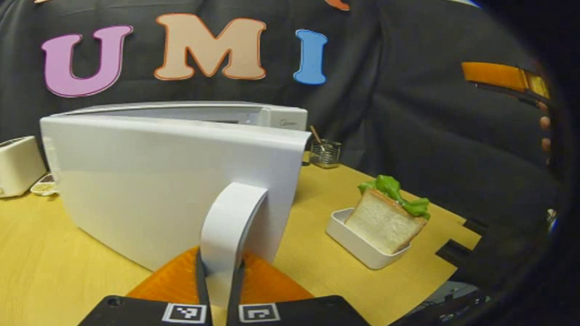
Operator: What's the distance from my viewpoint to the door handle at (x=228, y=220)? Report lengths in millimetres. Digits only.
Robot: 110
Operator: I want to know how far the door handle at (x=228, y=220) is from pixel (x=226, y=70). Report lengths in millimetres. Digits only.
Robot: 664
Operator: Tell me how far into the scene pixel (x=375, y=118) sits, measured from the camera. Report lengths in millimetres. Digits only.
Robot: 946
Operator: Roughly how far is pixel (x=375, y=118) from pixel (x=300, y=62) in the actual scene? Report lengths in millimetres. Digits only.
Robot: 413
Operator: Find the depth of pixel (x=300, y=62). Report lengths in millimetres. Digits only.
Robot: 770
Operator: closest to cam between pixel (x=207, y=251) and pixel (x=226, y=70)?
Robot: pixel (x=207, y=251)
